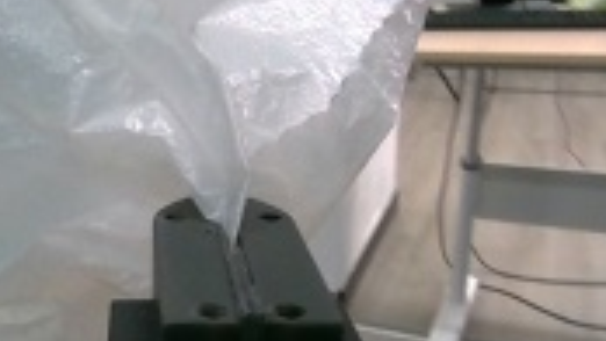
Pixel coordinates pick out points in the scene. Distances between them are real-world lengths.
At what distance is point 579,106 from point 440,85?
65.6 centimetres

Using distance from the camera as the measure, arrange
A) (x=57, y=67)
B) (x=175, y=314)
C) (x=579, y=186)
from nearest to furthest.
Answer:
(x=175, y=314), (x=57, y=67), (x=579, y=186)

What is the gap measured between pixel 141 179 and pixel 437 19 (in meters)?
1.664

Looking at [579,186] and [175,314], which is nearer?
[175,314]

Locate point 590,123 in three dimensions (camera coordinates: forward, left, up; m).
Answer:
(3.658, -1.229, 0.198)

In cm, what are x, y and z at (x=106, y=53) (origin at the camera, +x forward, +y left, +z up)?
(12.9, 3.4, 2.0)

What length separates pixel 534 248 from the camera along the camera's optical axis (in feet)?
7.915

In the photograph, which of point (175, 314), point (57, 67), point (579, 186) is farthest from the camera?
point (579, 186)

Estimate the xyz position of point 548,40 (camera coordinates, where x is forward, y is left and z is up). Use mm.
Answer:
(1544, -444, 240)

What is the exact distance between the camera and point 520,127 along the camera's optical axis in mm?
3612

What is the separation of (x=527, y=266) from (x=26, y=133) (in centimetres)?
227.6

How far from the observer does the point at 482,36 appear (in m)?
1.596

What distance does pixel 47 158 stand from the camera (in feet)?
0.440

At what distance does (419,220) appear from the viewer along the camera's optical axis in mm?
2563

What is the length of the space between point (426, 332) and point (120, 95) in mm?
1844

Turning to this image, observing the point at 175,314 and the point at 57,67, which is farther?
the point at 57,67

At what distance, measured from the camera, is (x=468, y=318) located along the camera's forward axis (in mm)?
1996

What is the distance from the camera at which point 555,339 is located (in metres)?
1.914

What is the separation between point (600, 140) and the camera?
11.238 feet

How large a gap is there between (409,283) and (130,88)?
2.057 meters

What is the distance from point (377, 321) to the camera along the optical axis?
1.939 meters

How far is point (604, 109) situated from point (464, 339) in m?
2.311
